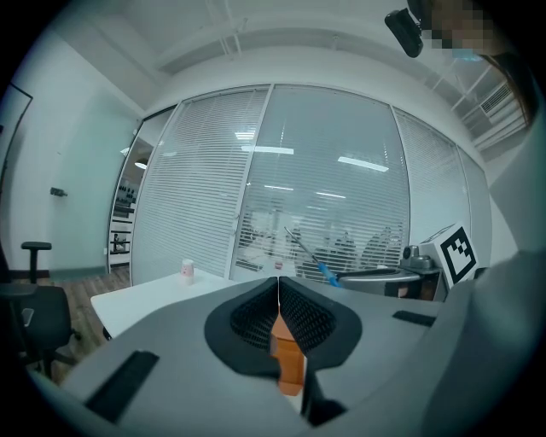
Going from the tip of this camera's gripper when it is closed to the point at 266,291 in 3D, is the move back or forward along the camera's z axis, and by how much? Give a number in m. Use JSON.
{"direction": "back", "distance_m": 0.028}

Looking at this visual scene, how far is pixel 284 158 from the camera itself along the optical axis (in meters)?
0.766

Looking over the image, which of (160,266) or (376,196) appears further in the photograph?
(160,266)

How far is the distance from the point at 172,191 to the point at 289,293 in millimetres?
1135

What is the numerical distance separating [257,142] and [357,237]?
0.874 m

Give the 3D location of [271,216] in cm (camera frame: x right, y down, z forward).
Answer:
(-1.2, -0.3, 72.6)

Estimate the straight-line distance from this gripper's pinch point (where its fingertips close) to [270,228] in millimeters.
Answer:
609

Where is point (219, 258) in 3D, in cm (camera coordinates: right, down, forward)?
(-32.7, 25.0, 72.4)

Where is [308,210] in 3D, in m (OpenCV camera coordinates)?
(0.194, -0.036, 0.707)

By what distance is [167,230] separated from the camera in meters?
0.806

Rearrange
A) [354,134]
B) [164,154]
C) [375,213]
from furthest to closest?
[164,154]
[354,134]
[375,213]

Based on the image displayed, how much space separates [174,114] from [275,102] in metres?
1.166

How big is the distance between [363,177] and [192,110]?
1.685 m

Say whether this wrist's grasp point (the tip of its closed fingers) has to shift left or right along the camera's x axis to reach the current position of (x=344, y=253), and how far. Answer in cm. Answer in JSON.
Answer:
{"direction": "right", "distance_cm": 38.4}

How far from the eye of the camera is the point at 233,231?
0.722m

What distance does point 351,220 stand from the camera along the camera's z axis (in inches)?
26.35

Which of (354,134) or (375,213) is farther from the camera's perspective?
(354,134)

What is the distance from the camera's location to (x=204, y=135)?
89.2 centimetres

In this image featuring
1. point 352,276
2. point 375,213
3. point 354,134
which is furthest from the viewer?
point 354,134

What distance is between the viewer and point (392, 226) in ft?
2.073

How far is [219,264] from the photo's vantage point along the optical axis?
0.718 meters

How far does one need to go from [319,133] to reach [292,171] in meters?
0.355

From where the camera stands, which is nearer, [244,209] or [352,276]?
[352,276]

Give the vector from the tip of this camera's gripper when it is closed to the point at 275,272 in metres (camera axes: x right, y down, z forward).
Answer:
(-0.001, 0.259, 0.573)

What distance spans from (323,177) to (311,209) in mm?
209

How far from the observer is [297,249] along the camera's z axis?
68.6cm

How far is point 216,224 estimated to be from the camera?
758 millimetres
